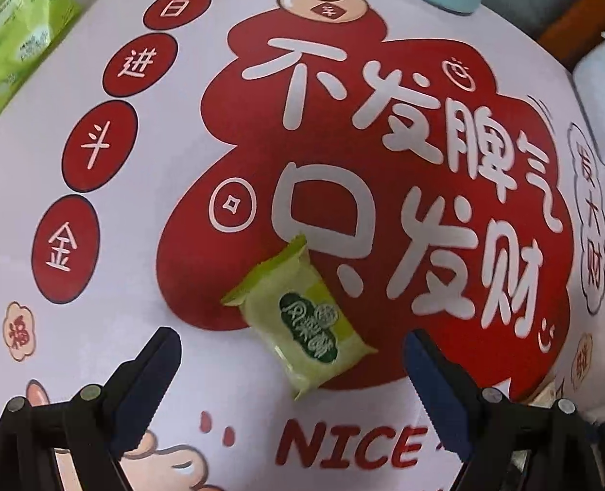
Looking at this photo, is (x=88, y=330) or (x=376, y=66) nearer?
(x=88, y=330)

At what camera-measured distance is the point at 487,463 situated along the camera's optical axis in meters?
0.044

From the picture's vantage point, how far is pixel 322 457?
13.9 cm

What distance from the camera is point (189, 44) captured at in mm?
164

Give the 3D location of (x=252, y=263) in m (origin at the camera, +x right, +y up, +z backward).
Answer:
(-0.025, -0.009, -0.150)

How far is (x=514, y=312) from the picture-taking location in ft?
0.562

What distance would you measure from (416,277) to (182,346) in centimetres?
13.3

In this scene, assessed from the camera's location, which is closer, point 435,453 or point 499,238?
point 435,453

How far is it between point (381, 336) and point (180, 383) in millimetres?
111

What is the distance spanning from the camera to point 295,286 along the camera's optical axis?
135 mm

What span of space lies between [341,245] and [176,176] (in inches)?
3.84

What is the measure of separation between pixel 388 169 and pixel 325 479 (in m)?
0.189

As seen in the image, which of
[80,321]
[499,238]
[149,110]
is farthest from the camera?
[499,238]

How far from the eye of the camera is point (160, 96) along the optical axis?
0.155 meters

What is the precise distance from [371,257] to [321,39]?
159 millimetres

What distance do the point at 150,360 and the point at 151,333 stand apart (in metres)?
0.060

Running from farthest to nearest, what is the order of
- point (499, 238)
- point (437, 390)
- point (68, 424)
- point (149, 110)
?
point (499, 238) → point (149, 110) → point (437, 390) → point (68, 424)

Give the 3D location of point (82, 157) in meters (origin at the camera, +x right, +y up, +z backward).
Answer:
(-0.135, 0.056, -0.142)

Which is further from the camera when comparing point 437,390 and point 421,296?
point 421,296

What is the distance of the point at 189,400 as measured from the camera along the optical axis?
0.134 m

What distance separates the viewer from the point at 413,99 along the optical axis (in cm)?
18.2

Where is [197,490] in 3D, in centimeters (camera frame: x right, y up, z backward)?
(-6.0, -14.5, -12.4)

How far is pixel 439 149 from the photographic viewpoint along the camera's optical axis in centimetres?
17.8
